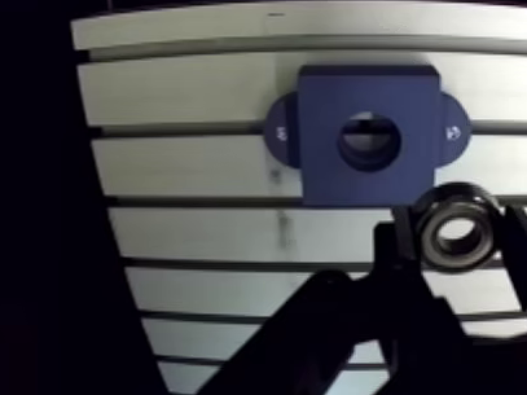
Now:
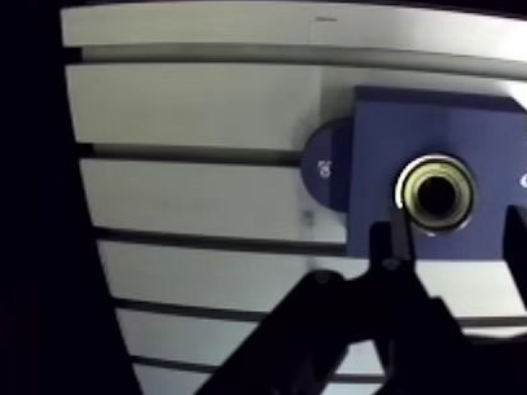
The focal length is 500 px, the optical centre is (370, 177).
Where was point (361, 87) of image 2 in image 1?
[307, 66]
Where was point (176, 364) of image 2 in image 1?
[178, 316]
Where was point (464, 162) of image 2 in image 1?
[392, 121]
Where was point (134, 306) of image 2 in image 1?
[141, 264]
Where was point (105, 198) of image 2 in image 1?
[113, 172]
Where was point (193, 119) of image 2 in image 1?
[179, 101]
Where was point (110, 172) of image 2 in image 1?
[117, 150]
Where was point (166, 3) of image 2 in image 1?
[152, 11]
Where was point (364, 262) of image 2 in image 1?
[325, 212]
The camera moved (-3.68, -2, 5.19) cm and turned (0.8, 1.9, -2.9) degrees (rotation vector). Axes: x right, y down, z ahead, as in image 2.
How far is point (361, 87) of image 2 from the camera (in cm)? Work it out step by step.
In image 1: (307, 66)
Lens distortion: small
Without the rotation = (307, 66) rotated by (-0.8, -1.9, 2.9) degrees = (296, 69)
Parallax in x = 296 − 361 = -65 px
Pixels from centre = 296 − 370 = -74 px
Depth = (focal length × move right − pixels from centre × move ahead) / parallax = (500 × (-3.68) − (-74) × 5.19) / (-65) = (-1840 − (-384.06)) / (-65) = -1455.94 / (-65) = 22.4 cm
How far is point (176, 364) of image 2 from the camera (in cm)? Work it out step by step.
In image 1: (178, 316)
Lens distortion: too large to triangulate
Depth by eye ≈ 29.7 cm
